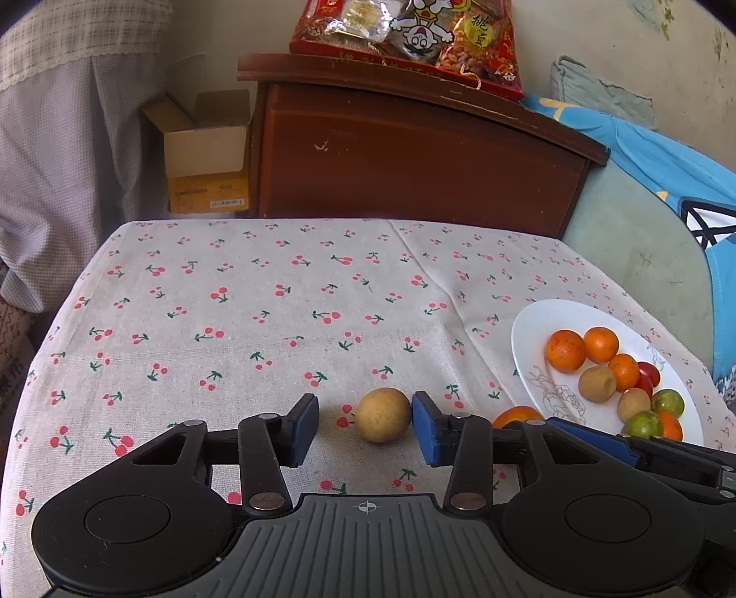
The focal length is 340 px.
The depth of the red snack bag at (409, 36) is 0.393 m.
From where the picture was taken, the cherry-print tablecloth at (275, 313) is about 0.220 m away.
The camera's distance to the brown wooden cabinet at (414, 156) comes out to 0.346 m.
